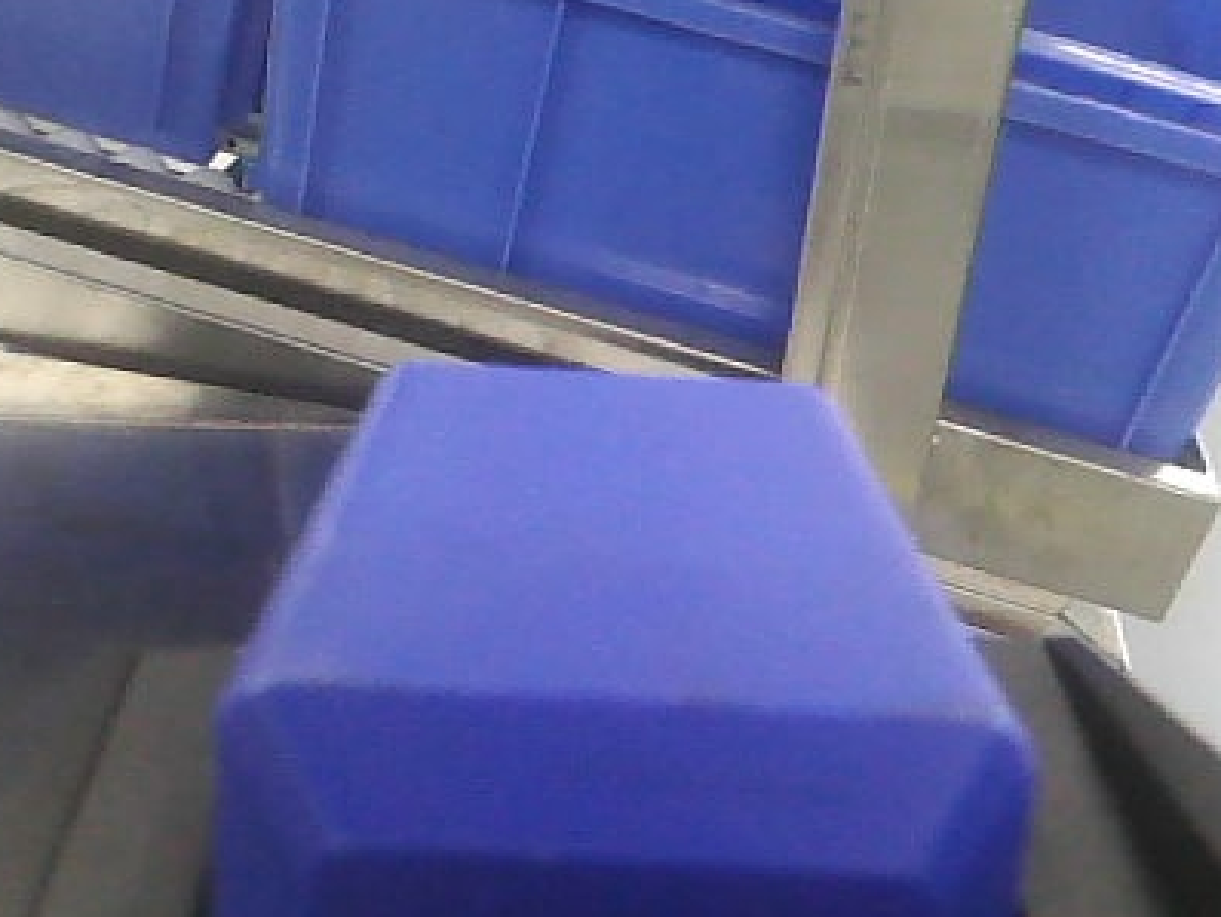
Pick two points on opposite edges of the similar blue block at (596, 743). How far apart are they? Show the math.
Actual size ~ 3.9 cm
Endpoints: (219, 743), (1023, 743)
Apparent size = 1023 - 219 = 804 px
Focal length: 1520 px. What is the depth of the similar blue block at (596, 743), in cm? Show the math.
Distance from the camera = focal length * actual size / apparent size = 1520 * 3.9 / 804 = 7.4 cm
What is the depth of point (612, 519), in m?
0.092
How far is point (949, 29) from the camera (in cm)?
54.1
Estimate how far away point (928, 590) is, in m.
0.086
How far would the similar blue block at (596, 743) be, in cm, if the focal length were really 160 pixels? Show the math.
Distance from the camera = focal length * actual size / apparent size = 160 * 3.9 / 804 = 0.8 cm
